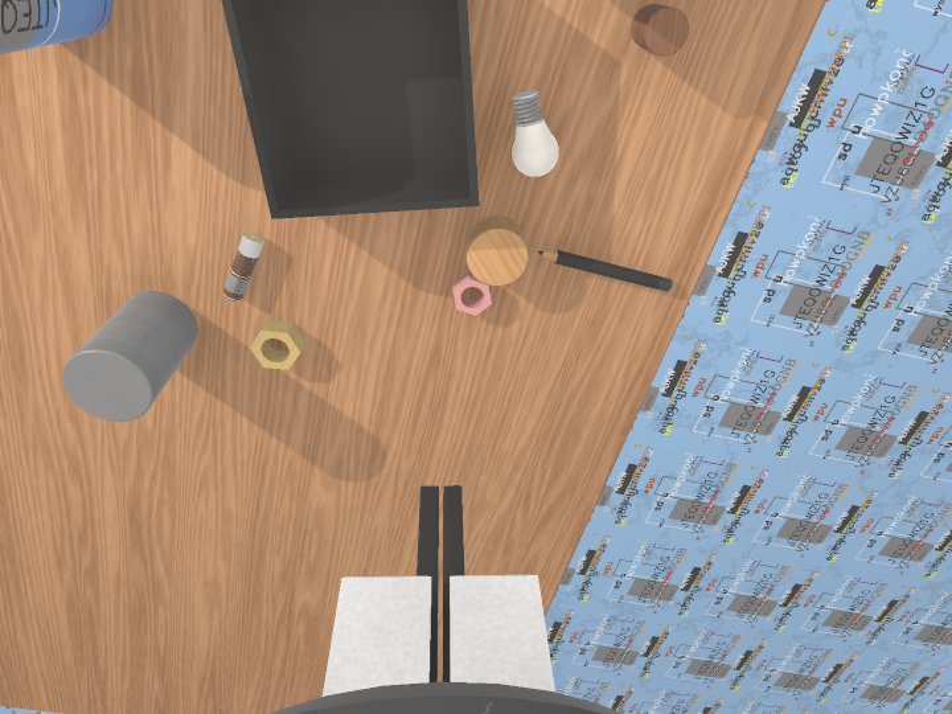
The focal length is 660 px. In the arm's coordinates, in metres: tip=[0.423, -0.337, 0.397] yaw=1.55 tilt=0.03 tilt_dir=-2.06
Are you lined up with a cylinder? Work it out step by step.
Cylinder: pixel (496, 250)
Spot straight below the gripper: (457, 126)
Error right in the image ≈ 0.027 m
Error up in the image ≈ -0.074 m
Image right, in the arm's axes = (cos(yaw), sin(yaw)) = (cos(1.55), sin(1.55)) = (0.021, 1.000)
Image up, in the arm's axes = (-sin(yaw), cos(yaw)) = (-1.000, 0.021)
Move = error right × image right + error up × image up = 0.027 × (0.021, 1.000) + (-0.074) × (-1.000, 0.021) = (0.075, 0.025) m
Target = tip + move = (0.423, -0.337) + (0.075, 0.025) = (0.498, -0.312) m
Distance to move = √(0.075² + 0.025²) = 0.079 m
Lined up (within 0.02 m)? 0.079 ≥ 0.02, so no
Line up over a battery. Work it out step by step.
Battery: pixel (242, 266)
Spot straight below the gripper: (457, 126)
Error right in the image ≈ -0.147 m
Error up in the image ≈ -0.095 m
Image right, in the arm's axes = (cos(yaw), sin(yaw)) = (cos(1.55), sin(1.55)) = (0.021, 1.000)
Image up, in the arm's axes = (-sin(yaw), cos(yaw)) = (-1.000, 0.021)
Move = error right × image right + error up × image up = -0.147 × (0.021, 1.000) + (-0.095) × (-1.000, 0.021) = (0.092, -0.149) m
Target = tip + move = (0.423, -0.337) + (0.092, -0.149) = (0.515, -0.486) m
Distance to move = √(0.092² + (-0.149)²) = 0.175 m
Lined up already (within 0.02 m)? 0.175 ≥ 0.02, so no
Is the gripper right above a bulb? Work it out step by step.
Bulb: pixel (532, 138)
Spot straight below the gripper: (457, 126)
Error right in the image ≈ 0.045 m
Error up in the image ≈ -0.002 m
Image right, in the arm's axes = (cos(yaw), sin(yaw)) = (cos(1.55), sin(1.55)) = (0.021, 1.000)
Image up, in the arm's axes = (-sin(yaw), cos(yaw)) = (-1.000, 0.021)
Move = error right × image right + error up × image up = 0.045 × (0.021, 1.000) + (-0.002) × (-1.000, 0.021) = (0.003, 0.045) m
Target = tip + move = (0.423, -0.337) + (0.003, 0.045) = (0.426, -0.292) m
Distance to move = √(0.003² + 0.045²) = 0.045 m
Lined up (within 0.02 m)? 0.045 ≥ 0.02, so no
